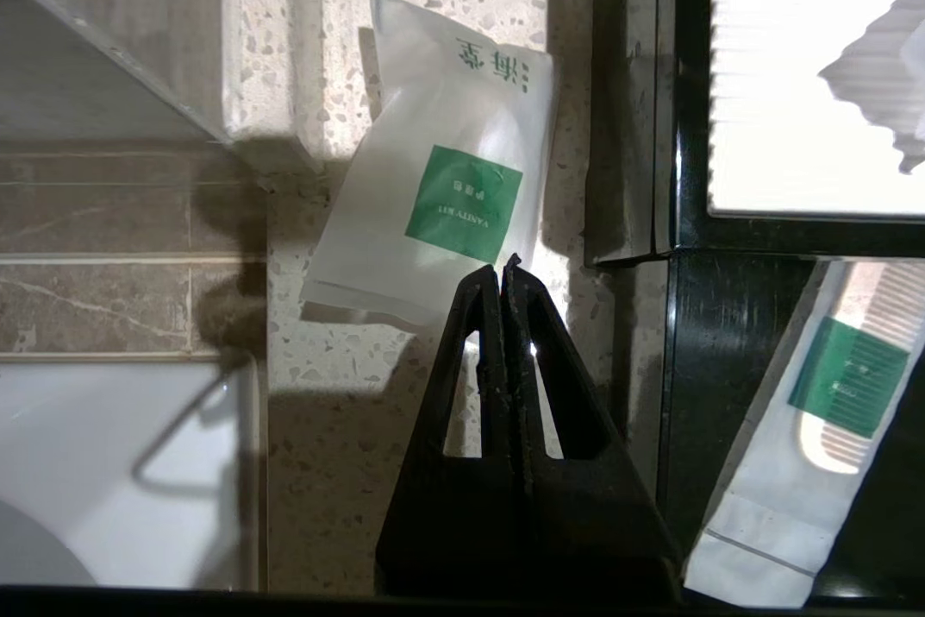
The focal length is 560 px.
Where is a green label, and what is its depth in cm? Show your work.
Pixel: (461, 203)
Edges: (418, 188), (510, 219)
Apparent size = sqrt((510 - 418)^2 + (219 - 188)^2) = 97 px
True size: about 2.9 cm
Depth = focal length * true size / apparent size = 560 * 2.9 / 97 = 16.7 cm
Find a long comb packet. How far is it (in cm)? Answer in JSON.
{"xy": [815, 427], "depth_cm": 16.8}
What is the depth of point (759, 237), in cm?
11.8
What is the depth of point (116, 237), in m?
0.445
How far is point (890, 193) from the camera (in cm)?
11.9
